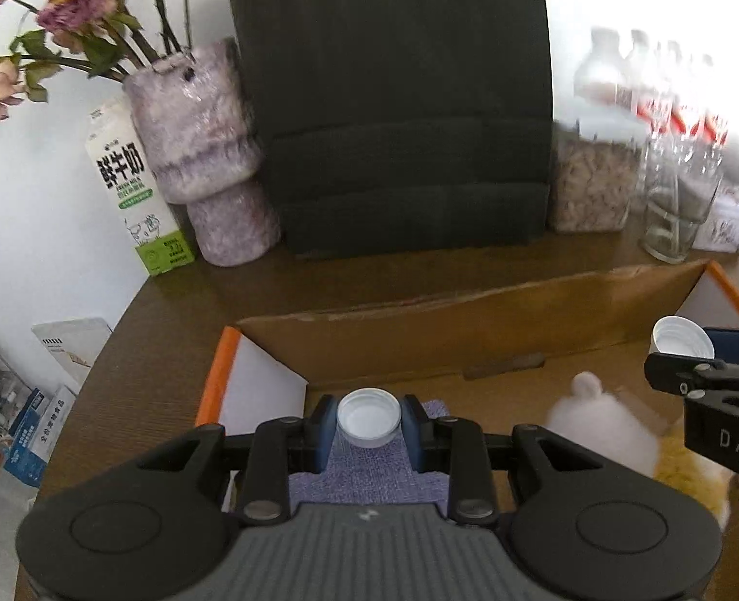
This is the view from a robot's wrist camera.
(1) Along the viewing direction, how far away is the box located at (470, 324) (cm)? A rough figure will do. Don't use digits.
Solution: twenty-one centimetres
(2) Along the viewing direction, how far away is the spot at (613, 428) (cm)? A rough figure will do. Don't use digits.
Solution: fourteen centimetres
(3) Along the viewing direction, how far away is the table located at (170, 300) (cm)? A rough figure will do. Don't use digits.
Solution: thirty-seven centimetres
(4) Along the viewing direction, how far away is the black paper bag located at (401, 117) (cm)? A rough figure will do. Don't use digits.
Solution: twenty-seven centimetres
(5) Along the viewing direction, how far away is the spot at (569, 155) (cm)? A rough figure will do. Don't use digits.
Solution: twenty-seven centimetres
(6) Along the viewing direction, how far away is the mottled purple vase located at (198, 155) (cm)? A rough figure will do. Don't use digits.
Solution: twenty-nine centimetres
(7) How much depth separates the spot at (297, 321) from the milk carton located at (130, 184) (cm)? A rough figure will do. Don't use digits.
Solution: thirteen centimetres
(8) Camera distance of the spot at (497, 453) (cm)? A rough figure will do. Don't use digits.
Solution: nine centimetres
